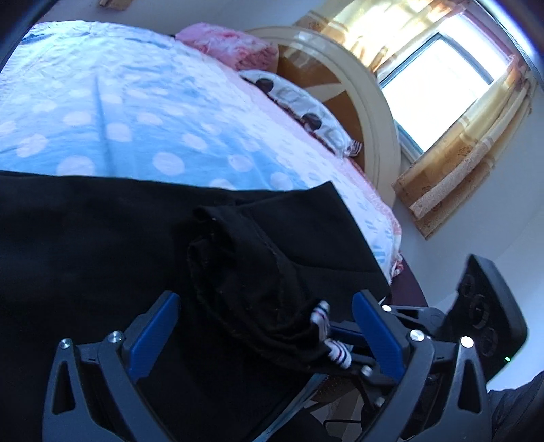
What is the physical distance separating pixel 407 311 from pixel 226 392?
16.9 cm

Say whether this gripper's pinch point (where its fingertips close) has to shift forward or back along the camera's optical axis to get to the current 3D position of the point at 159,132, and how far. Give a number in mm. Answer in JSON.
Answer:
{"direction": "forward", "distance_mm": 41}

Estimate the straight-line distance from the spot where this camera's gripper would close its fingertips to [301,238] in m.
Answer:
0.066

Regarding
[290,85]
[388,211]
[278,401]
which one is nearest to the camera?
[278,401]

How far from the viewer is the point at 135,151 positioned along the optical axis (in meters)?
0.138

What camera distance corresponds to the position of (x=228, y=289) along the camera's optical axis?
0.373 feet

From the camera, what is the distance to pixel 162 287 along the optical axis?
0.099 metres

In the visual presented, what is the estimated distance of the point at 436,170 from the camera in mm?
707

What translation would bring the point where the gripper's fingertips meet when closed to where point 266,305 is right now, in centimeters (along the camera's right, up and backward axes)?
(0.1, -0.8, 1.5)

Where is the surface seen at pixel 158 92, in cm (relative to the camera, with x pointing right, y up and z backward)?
(-15.6, 20.5, -22.3)

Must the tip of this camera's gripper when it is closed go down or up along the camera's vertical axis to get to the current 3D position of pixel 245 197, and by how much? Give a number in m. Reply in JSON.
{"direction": "up", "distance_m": 0.065}

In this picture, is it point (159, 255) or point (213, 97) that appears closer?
point (159, 255)

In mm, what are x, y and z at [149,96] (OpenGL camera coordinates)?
(-155, 180, -200)

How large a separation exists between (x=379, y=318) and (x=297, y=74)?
1.344 meters

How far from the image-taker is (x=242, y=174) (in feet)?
0.713

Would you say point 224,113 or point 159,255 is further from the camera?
point 224,113

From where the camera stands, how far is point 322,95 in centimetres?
93.9

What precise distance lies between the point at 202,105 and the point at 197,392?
364mm

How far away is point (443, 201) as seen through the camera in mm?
686

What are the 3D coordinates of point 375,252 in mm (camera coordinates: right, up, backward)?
(156, -28, -265)

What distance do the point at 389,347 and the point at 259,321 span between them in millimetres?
71

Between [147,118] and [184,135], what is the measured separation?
0.049 m

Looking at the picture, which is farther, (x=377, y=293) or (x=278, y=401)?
(x=377, y=293)

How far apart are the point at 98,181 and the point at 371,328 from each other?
0.555 feet

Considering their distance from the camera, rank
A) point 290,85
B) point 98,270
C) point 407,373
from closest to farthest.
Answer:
point 407,373 < point 98,270 < point 290,85

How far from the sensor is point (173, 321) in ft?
0.302

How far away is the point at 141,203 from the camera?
111 mm
